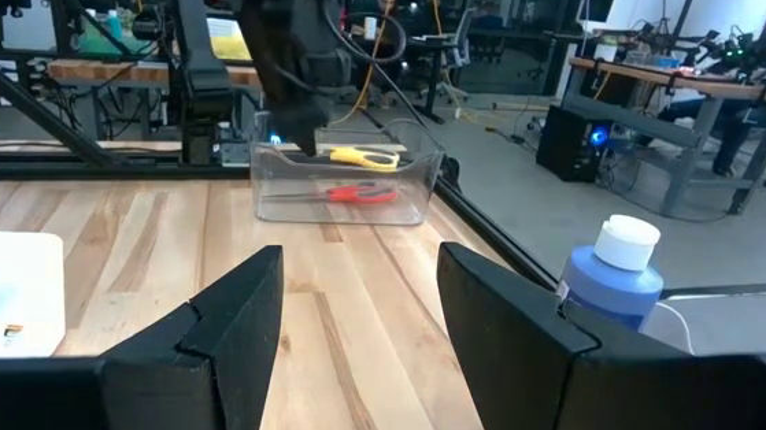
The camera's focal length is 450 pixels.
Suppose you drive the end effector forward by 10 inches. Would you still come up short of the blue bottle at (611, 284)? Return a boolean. false
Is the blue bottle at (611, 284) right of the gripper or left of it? right
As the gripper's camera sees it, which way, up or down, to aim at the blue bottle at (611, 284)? down
